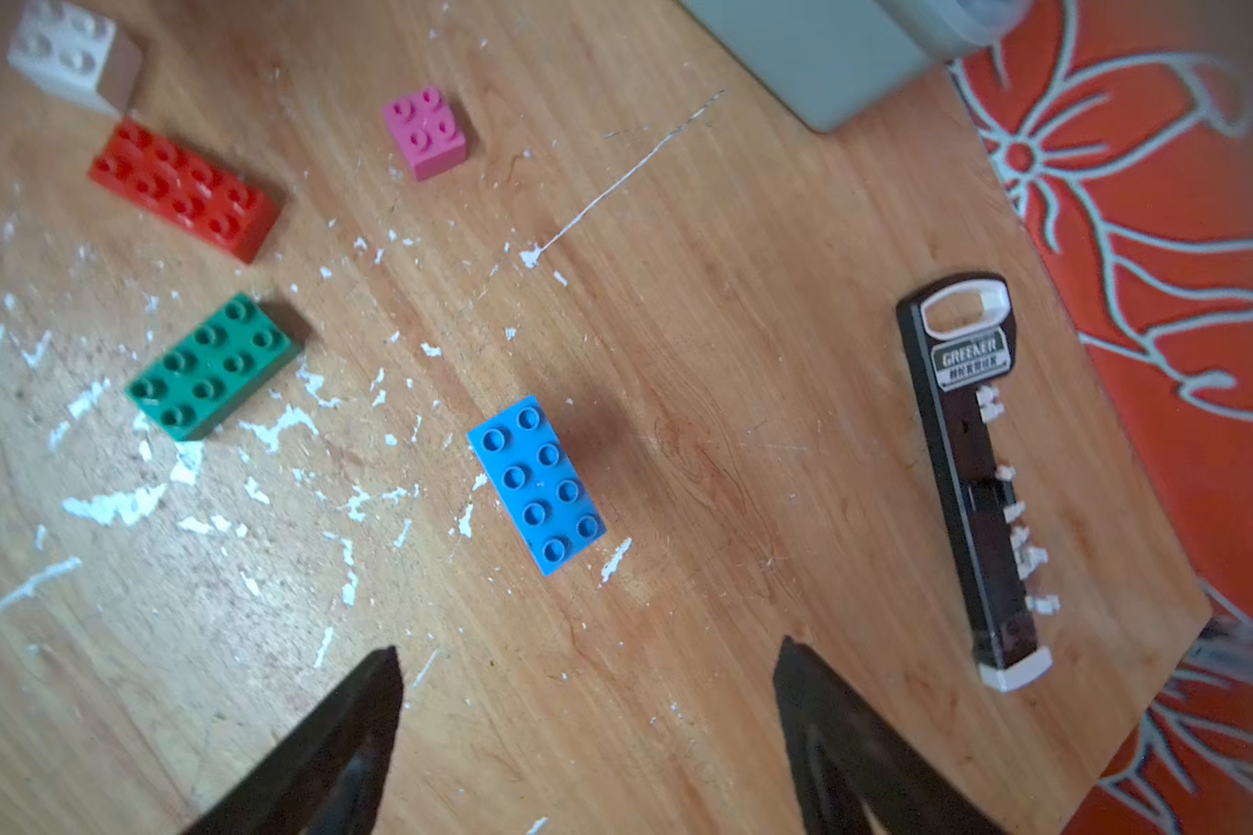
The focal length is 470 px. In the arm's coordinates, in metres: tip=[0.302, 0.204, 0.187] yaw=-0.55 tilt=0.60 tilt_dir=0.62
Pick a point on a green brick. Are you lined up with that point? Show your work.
Green brick: pixel (205, 376)
Where the gripper would land, going straight down: (531, 561)
Gap right in the picture ≈ -0.144 m
Gap up in the picture ≈ 0.072 m
Picture right, in the arm's axes = (cos(yaw), sin(yaw)) = (cos(-0.55), sin(-0.55)) = (0.853, -0.523)
Picture up, in the arm's axes = (-sin(yaw), cos(yaw)) = (0.523, 0.853)
Move = gap right × picture right + gap up × picture up = -0.144 × (0.853, -0.523) + 0.072 × (0.523, 0.853) = (-0.085, 0.137) m
Target = tip + move = (0.302, 0.204) + (-0.085, 0.137) = (0.217, 0.341) m
Length of the move = √((-0.085)² + 0.137²) = 0.161 m
Lined up (within 0.02 m)? 0.161 ≥ 0.02, so no
